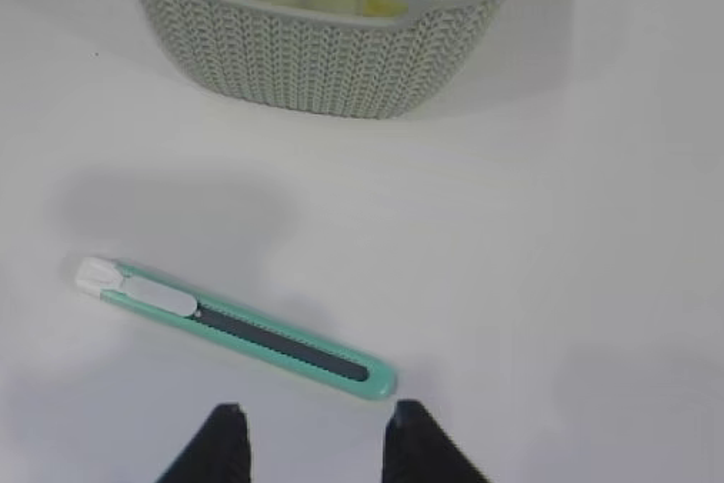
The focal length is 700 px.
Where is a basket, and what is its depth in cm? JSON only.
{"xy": [317, 46], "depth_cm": 25.5}
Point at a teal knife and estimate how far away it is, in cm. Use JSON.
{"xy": [239, 329], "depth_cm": 26.9}
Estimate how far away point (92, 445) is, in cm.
25.8
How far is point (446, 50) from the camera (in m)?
0.257
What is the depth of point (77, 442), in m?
0.258
